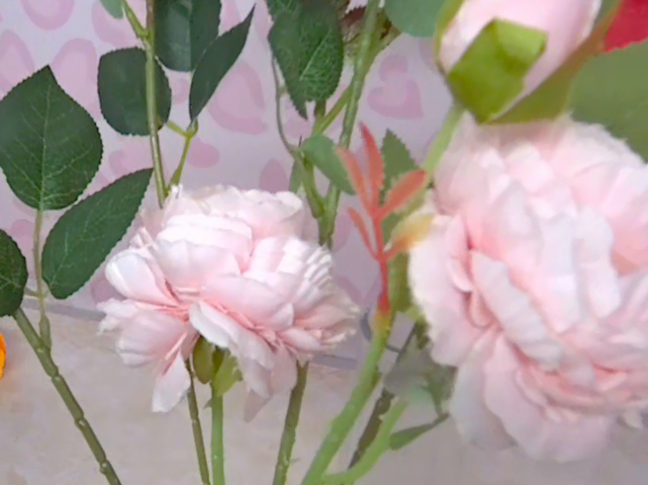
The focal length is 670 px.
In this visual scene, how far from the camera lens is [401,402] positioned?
6.87 inches

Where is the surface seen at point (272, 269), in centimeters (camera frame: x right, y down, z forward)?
(-1.5, 0.8, 18.5)

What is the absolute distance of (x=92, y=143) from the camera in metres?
0.256

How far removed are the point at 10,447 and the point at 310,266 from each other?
18.90 inches

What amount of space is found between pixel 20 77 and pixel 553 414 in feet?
2.073

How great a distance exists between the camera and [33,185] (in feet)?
0.772

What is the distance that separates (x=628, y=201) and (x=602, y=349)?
2.8 cm

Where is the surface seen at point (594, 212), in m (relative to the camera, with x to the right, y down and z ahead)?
(0.049, -0.004, 0.145)

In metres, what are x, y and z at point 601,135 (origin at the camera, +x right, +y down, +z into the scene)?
(0.054, -0.019, 0.158)

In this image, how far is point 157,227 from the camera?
20.7cm

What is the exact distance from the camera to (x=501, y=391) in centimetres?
14.8

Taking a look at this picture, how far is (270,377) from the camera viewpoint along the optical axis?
0.618ft

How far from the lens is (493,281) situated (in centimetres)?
14.3

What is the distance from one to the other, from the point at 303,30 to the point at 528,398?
0.457 feet

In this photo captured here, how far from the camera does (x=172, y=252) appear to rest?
0.593 feet

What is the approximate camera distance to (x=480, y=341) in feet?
0.486

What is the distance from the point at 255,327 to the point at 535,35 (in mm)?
96
